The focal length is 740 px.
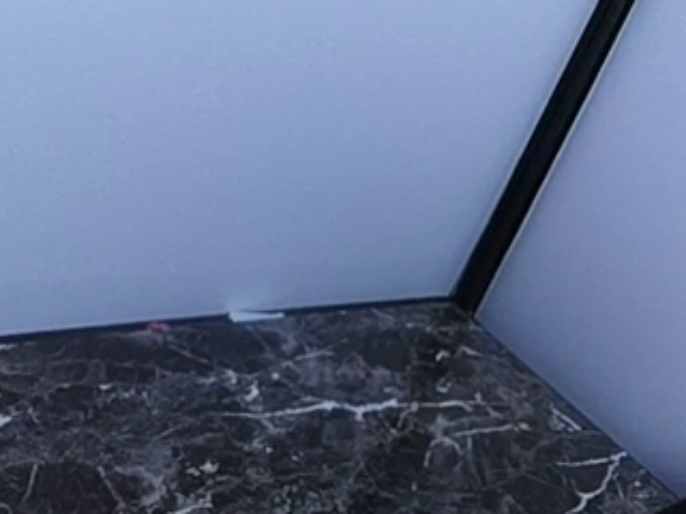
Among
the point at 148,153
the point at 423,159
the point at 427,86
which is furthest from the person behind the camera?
the point at 423,159

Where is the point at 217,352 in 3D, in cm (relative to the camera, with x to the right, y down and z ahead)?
(-11.4, 8.4, 65.5)

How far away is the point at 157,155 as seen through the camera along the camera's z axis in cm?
60.3

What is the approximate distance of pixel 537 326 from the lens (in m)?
0.925

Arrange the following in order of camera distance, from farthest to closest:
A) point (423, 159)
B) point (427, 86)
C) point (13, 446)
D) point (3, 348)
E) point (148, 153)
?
point (423, 159) → point (427, 86) → point (148, 153) → point (3, 348) → point (13, 446)

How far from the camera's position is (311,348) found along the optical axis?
2.343ft

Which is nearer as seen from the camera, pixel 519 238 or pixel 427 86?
pixel 427 86

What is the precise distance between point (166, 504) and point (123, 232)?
248mm

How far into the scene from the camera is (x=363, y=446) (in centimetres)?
60.4

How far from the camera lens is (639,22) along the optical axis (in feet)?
2.668

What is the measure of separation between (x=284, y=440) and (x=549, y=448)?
0.940 ft

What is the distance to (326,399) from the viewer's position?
0.650m

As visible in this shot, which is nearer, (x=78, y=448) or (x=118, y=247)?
(x=78, y=448)

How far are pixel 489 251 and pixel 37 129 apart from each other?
2.005 feet

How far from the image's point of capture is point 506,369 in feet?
2.672

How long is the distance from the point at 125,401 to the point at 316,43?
342 mm

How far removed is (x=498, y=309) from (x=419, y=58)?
0.393 m

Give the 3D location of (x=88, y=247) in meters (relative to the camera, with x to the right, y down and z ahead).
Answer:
(-0.217, -0.012, 0.607)

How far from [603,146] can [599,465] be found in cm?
38.9

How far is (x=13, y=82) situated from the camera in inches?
19.43

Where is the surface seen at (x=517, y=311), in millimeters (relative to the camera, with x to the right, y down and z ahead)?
(230, 71, 948)

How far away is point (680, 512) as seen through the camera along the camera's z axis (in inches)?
5.12
